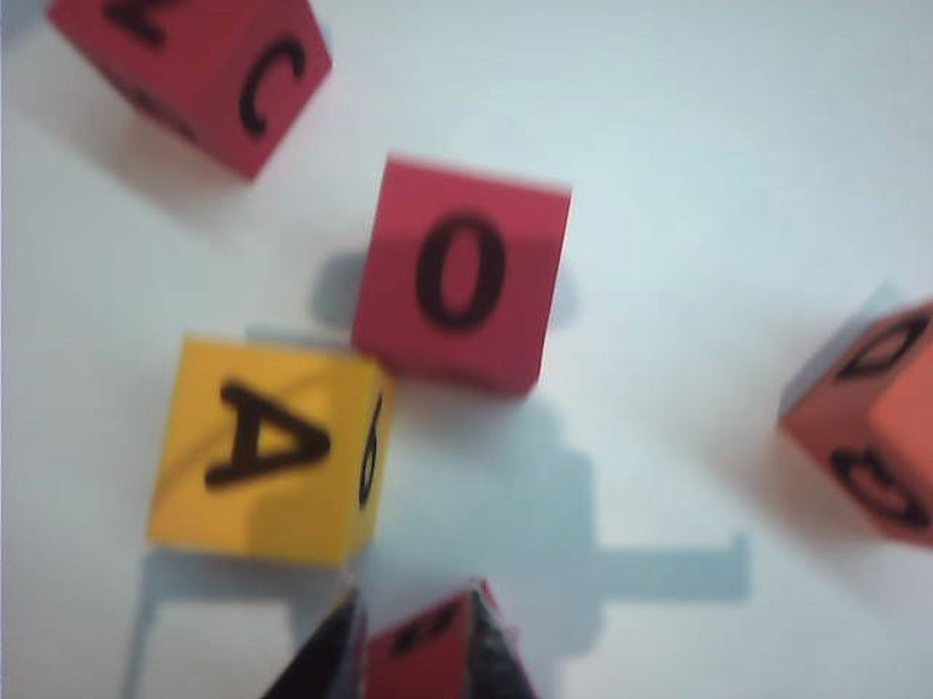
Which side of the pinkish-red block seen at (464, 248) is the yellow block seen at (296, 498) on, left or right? left
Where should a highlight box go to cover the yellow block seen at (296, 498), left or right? left
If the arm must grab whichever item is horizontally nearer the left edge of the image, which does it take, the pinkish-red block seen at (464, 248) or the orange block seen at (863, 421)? the pinkish-red block
